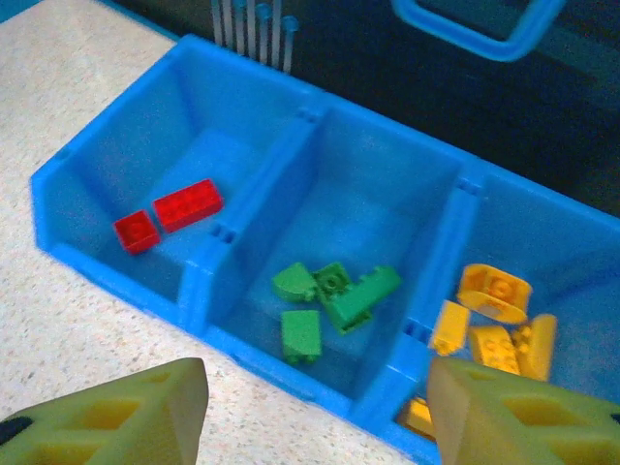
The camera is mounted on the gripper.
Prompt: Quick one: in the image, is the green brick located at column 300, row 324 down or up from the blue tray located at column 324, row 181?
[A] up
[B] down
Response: [B]

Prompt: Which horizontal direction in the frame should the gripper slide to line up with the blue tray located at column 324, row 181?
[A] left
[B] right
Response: [B]

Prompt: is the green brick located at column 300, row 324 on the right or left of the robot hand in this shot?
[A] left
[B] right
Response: [A]

